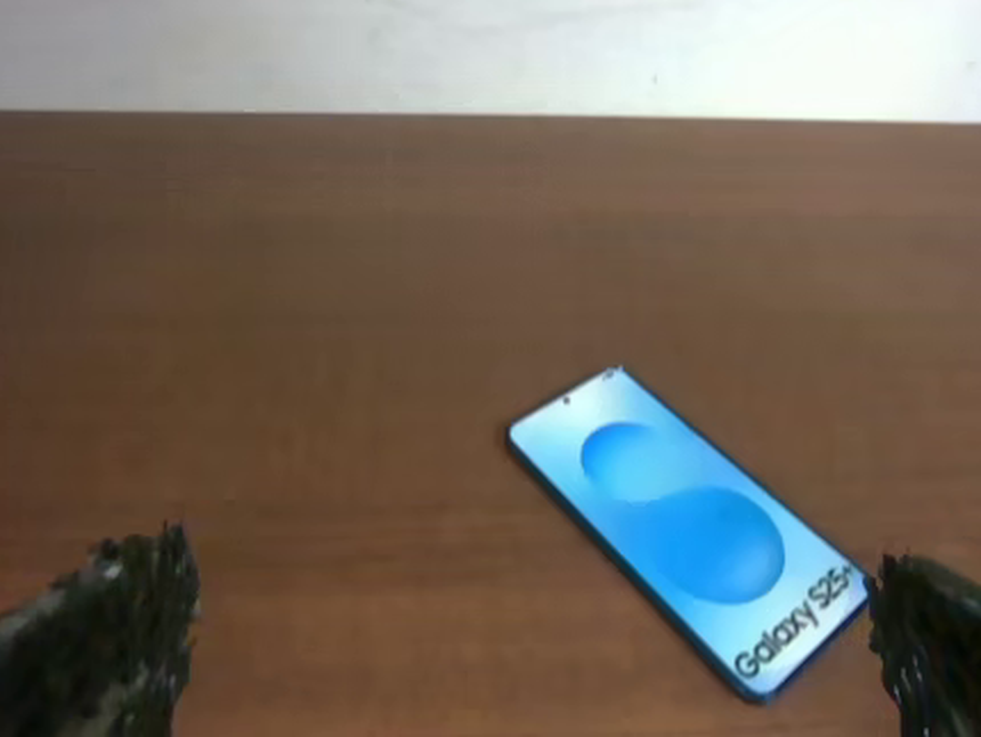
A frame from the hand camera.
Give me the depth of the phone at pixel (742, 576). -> about 29.7cm
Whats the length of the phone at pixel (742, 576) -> about 15.6cm
